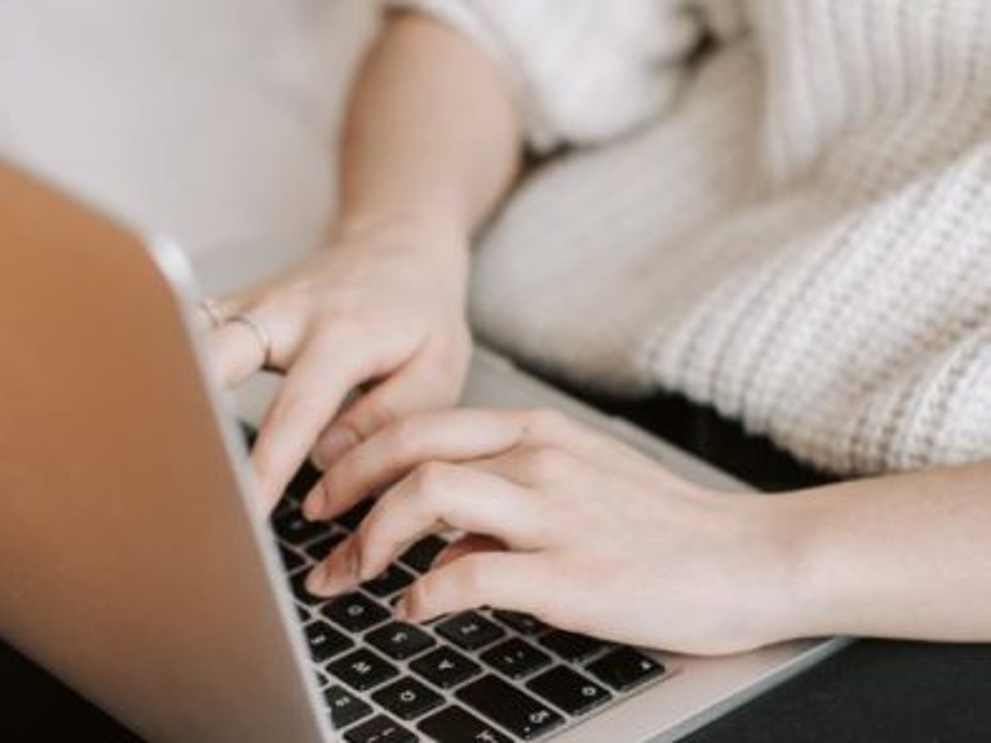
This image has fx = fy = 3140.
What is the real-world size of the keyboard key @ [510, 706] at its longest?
2.6 cm.
